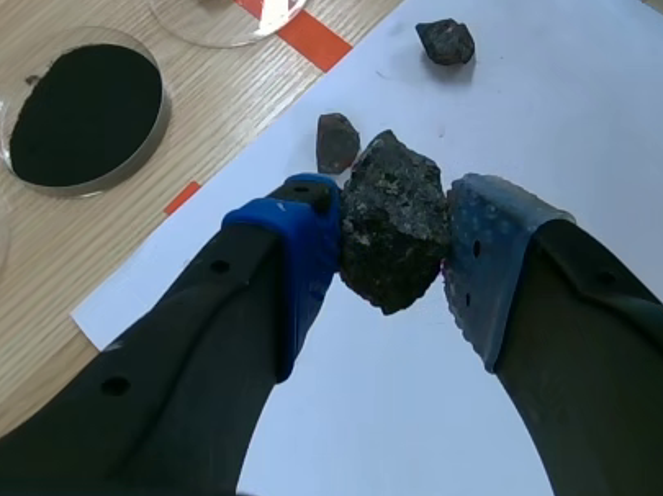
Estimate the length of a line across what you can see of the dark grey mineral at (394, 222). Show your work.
Real span ≈ 2.2 cm
Edges: (342, 222), (447, 222)
Span in the image = 447 - 342 = 105 px
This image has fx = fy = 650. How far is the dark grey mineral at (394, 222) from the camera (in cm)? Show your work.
Depth = focal length × real span / span in the image = 650 × 2.2 / 105 = 13.6 cm
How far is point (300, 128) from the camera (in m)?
0.306
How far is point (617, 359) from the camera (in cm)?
8.7
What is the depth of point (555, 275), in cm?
10.1
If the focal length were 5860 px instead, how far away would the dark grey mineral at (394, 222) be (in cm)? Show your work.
Depth = focal length × real span / span in the image = 5860 × 2.2 / 105 = 122.8 cm
